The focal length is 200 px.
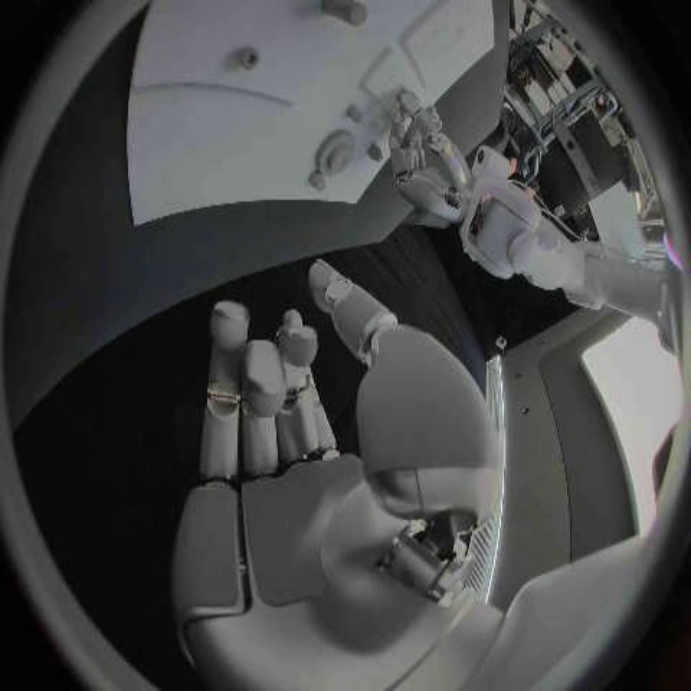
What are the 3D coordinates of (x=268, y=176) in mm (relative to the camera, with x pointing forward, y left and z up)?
(188, 85, 160)

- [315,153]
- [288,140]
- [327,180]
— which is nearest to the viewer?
[288,140]

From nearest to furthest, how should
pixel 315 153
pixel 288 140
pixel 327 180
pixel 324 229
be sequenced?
pixel 288 140, pixel 315 153, pixel 327 180, pixel 324 229

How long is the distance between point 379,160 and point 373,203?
0.200 metres

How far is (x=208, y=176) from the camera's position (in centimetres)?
13.3

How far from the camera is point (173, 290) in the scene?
0.211 metres

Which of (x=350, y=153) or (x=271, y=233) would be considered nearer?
(x=350, y=153)

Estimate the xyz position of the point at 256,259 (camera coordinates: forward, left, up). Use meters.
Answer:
(0.320, 0.150, 0.123)

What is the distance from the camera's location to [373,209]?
47.8 cm

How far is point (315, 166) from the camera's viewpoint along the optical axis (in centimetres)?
22.3

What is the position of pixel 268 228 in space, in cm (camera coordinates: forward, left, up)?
(27.3, 11.3, 14.8)

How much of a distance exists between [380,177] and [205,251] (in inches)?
13.99

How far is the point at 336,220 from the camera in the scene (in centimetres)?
40.4

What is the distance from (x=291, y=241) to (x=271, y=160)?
0.595 ft

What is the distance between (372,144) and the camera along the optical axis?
244 mm

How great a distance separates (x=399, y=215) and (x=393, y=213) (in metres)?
0.068

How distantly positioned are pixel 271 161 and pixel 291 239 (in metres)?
0.174

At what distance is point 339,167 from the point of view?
22.2cm

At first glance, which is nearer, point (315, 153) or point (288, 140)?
point (288, 140)

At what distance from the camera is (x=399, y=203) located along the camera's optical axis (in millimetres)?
552

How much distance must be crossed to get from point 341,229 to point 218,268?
0.316m

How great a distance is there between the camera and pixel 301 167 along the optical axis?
0.687ft
